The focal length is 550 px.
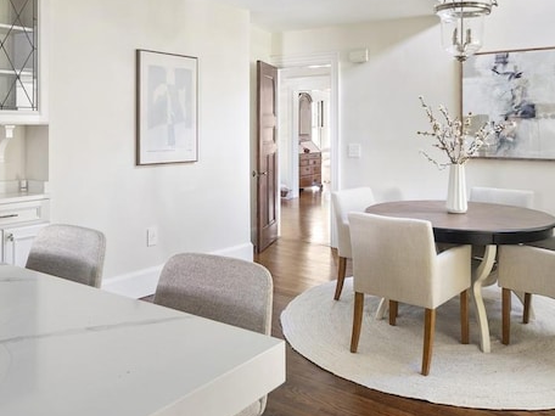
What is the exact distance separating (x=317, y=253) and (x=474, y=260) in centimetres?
239

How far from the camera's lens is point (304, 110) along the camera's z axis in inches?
472

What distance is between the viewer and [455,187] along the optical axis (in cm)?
344

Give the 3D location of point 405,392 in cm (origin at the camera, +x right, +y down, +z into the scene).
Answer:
(60, 87, 257)

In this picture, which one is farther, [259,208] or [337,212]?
[259,208]

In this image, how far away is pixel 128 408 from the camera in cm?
80

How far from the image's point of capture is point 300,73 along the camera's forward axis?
6980 mm

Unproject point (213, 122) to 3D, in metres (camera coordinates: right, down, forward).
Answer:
(-0.54, -0.73, 4.71)

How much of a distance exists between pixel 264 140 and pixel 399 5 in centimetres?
196

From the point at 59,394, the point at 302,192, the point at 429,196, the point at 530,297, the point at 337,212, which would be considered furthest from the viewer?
the point at 302,192

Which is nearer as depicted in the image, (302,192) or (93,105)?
(93,105)

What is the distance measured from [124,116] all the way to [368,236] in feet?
6.74

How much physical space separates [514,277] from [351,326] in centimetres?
103

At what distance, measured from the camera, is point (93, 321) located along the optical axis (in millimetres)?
1157

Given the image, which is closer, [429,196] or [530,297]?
[530,297]

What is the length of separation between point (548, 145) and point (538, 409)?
259cm

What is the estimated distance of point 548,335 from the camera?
320 centimetres

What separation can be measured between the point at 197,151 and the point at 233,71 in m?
0.83

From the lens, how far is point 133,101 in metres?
4.01

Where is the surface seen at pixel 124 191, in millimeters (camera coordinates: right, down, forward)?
(-1100, -121, 4042)

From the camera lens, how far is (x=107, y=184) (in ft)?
12.9

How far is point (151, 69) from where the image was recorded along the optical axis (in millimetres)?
4094

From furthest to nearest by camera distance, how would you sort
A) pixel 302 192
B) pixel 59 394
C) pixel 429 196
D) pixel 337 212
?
1. pixel 302 192
2. pixel 429 196
3. pixel 337 212
4. pixel 59 394
